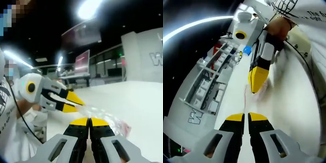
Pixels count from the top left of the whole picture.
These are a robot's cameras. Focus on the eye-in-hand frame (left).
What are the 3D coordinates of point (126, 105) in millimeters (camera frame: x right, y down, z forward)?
(177, 95, 235)

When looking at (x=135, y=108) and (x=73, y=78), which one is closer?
(x=135, y=108)

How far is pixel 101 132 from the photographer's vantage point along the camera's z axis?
0.060 metres

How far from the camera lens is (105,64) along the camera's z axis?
4045 mm

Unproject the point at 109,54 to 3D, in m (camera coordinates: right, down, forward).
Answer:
(1.573, -1.583, 3.741)

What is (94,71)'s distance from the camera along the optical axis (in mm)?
4684

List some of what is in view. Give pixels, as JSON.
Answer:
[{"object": "crumpled bag", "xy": [109, 117]}]

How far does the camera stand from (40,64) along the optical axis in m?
4.358

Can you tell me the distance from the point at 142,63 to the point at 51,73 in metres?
5.082

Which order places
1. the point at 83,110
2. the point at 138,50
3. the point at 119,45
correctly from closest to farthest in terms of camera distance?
1. the point at 83,110
2. the point at 138,50
3. the point at 119,45

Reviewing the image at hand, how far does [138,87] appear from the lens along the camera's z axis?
49.6 centimetres

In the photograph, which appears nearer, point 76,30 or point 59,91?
point 59,91

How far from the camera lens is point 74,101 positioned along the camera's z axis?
0.532ft

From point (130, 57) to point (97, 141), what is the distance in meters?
3.266

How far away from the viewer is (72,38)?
76.1cm

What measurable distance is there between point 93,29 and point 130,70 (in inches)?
106.37

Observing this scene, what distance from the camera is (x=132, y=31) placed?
197.7 cm

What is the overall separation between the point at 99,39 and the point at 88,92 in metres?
0.476
